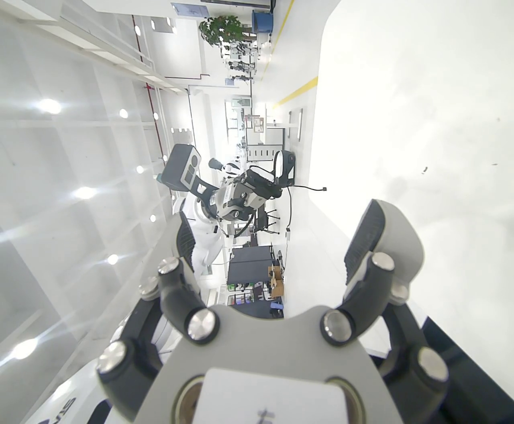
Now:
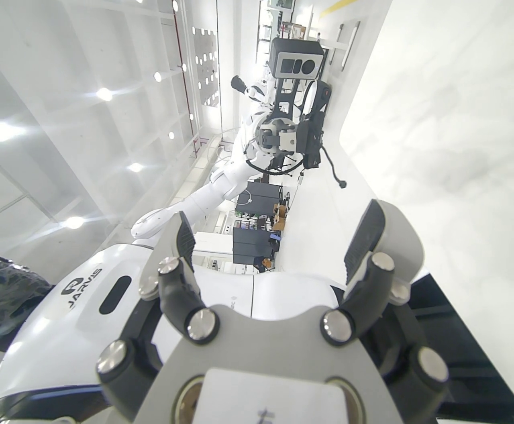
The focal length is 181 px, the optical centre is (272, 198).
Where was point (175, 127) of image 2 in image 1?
[157, 210]
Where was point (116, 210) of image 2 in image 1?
[84, 317]
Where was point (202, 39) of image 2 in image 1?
[180, 135]
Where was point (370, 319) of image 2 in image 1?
on the gripper
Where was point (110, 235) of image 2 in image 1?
[72, 355]
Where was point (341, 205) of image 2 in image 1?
[333, 253]
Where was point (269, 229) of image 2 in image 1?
[267, 297]
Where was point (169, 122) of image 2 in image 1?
[151, 206]
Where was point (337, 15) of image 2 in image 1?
[285, 106]
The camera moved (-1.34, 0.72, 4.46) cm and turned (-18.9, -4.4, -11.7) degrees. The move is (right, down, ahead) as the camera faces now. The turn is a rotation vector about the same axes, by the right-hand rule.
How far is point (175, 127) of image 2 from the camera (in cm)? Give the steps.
Match in image 1: (157, 210)
Lens distortion: small
With the camera's turn undone = (157, 210) rotated by (18.9, 4.4, 11.7) degrees = (176, 127)
Disparity in x = 176 - 175 = 1 px, too small to triangulate
Estimated depth ≈ 652.9 cm
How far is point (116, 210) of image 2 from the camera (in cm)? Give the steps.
Match in image 1: (84, 317)
Lens distortion: small
With the camera's turn undone = (84, 317) rotated by (18.9, 4.4, 11.7) degrees = (117, 209)
Disparity in x = 117 - 116 = 1 px, too small to triangulate
Estimated depth ≈ 487.8 cm
